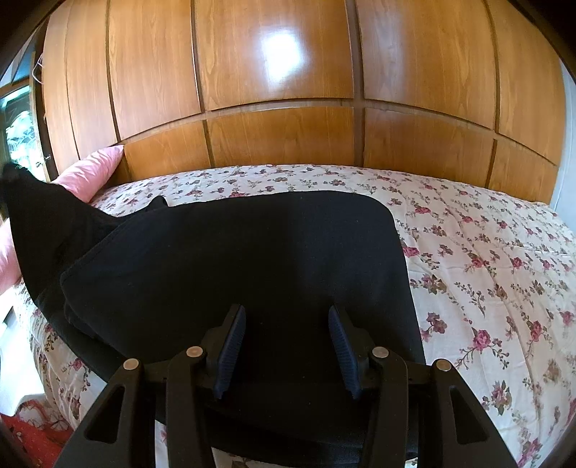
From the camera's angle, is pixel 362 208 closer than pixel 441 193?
Yes

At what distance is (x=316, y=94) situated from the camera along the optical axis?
40.4 centimetres

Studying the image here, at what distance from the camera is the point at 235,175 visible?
430mm

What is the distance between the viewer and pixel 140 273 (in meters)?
0.155

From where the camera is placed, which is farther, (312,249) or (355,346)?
(312,249)

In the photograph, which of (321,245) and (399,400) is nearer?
(399,400)

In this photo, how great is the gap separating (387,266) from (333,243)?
0.140 ft

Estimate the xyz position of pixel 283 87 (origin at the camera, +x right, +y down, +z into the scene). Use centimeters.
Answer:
(-0.7, -36.9, 40.7)

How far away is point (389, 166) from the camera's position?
0.465 m

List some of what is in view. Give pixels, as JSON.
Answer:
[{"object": "red rug", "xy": [32, 439]}, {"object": "pink pillow", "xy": [91, 171]}, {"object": "floral bedspread", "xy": [485, 252]}]

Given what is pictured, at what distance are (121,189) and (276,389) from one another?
0.688m

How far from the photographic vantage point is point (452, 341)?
0.118 meters

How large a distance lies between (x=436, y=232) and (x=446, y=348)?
0.171 metres

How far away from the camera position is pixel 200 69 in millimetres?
396

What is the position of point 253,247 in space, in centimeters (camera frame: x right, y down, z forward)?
(-2.4, -0.1, 16.4)

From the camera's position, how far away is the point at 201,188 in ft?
1.285

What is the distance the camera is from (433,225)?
248mm
